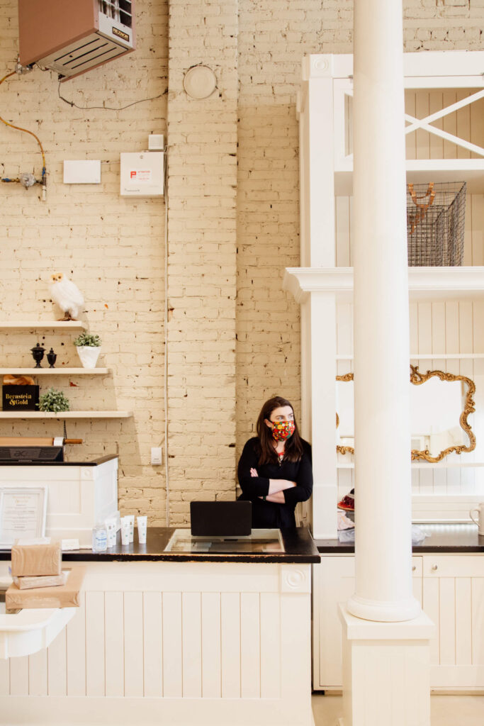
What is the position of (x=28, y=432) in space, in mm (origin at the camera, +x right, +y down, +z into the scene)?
(-1453, 471, 4480)

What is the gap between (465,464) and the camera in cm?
407

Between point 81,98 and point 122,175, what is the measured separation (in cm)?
66

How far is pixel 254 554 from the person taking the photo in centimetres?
291

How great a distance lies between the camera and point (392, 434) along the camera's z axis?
2.58 metres

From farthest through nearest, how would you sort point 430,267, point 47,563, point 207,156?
point 207,156, point 430,267, point 47,563

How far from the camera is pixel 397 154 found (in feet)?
8.65

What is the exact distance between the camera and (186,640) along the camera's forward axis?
9.66ft

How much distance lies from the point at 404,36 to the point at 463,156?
95 centimetres

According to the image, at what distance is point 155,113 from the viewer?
4.53m

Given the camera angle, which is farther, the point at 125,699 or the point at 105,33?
the point at 105,33

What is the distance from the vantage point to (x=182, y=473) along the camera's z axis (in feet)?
14.1

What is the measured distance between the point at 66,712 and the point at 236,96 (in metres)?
3.72

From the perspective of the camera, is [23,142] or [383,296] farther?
[23,142]

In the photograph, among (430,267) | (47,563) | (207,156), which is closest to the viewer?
(47,563)

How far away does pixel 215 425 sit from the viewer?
4.31 meters

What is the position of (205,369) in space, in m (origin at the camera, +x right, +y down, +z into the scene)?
(-0.24, 0.04, 4.34)

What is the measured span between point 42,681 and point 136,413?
1854 millimetres

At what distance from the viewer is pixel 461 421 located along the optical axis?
4.12 metres

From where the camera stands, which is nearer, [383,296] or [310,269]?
[383,296]

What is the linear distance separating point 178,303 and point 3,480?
1.66m

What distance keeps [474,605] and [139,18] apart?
429cm

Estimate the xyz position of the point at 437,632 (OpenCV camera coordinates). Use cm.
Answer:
(101, 140, 341)
